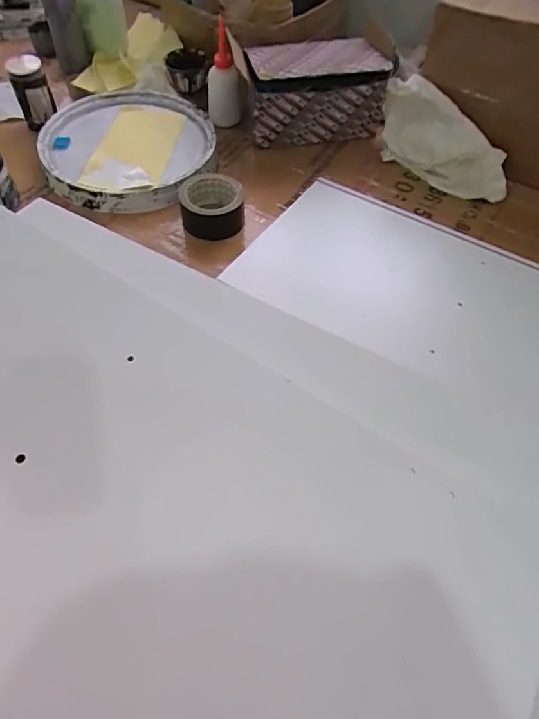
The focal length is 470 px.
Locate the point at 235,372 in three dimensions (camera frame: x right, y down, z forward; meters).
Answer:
(-0.025, 0.009, 0.336)

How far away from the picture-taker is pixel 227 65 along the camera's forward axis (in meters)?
0.770

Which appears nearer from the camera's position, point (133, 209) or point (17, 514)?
point (17, 514)

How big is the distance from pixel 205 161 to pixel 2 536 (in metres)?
0.638

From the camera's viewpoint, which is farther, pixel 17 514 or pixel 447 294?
pixel 447 294

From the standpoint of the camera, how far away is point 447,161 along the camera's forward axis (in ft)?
2.546

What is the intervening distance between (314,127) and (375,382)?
0.621 m

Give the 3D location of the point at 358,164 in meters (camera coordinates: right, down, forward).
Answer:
(0.156, -0.340, 0.814)

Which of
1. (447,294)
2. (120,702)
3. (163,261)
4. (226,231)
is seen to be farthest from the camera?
(226,231)

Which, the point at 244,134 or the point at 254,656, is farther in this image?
the point at 244,134

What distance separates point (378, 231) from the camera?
2.235 ft

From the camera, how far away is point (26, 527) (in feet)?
0.885

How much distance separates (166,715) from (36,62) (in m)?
0.883

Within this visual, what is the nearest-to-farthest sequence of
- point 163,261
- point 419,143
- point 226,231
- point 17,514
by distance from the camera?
point 17,514 < point 163,261 < point 226,231 < point 419,143

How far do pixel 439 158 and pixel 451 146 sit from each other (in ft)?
0.085

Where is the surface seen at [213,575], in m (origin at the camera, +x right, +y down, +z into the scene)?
(-0.032, 0.121, 0.261)

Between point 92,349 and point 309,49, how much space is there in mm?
710

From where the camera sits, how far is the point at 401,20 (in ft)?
2.894

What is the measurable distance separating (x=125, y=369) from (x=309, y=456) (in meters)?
0.147

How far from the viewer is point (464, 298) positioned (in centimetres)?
62.6

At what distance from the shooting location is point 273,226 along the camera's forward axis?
0.702m

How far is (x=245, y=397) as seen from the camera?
0.327 meters

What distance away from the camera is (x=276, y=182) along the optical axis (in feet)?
2.666
